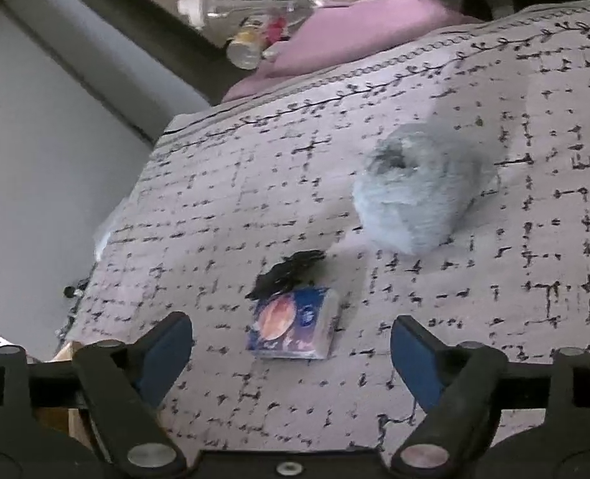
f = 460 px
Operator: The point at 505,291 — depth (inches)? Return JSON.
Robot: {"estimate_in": 10.1}
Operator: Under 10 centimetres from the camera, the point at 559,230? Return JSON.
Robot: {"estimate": false}
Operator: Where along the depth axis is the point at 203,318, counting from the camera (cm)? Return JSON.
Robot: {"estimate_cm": 42.9}
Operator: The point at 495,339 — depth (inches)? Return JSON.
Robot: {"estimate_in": 9.7}
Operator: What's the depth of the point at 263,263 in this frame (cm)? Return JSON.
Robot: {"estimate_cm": 41.6}
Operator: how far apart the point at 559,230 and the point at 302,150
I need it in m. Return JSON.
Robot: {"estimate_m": 0.271}
